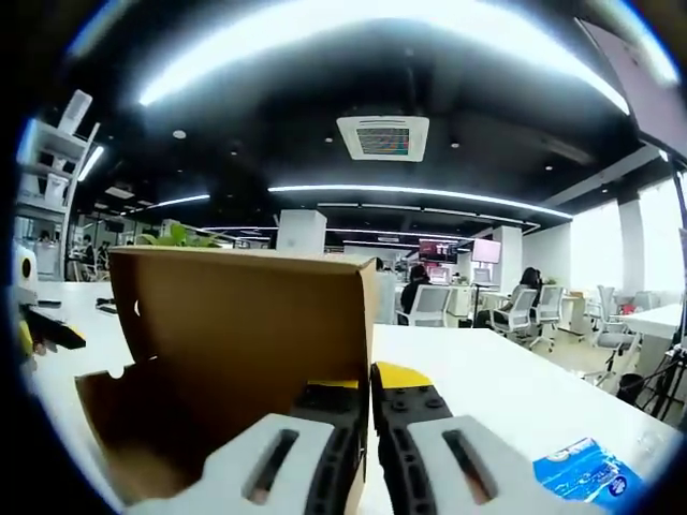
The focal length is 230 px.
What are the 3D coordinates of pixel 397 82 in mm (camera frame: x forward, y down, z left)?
(1583, -1666, -329)

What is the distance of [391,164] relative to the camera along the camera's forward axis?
124.80 inches

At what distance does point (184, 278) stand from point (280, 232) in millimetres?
5191

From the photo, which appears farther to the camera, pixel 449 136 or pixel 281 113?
pixel 449 136

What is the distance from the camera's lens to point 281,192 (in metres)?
4.30

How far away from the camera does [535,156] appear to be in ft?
7.50

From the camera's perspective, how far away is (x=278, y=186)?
397.8cm

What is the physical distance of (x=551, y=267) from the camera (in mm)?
3853

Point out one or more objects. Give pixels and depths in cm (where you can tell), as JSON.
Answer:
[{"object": "blue packet", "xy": [585, 467]}, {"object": "white table", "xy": [483, 386], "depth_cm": 38.7}]

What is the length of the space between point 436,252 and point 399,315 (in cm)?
138.2

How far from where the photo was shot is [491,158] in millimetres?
2643

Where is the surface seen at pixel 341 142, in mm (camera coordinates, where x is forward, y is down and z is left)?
(2641, -1557, 264)

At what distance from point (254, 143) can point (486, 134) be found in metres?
3.05

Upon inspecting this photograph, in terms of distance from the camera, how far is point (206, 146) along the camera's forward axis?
94.58 inches

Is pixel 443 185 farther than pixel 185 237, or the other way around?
pixel 443 185

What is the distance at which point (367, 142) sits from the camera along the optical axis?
93.99 inches

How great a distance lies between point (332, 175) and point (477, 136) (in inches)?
92.87
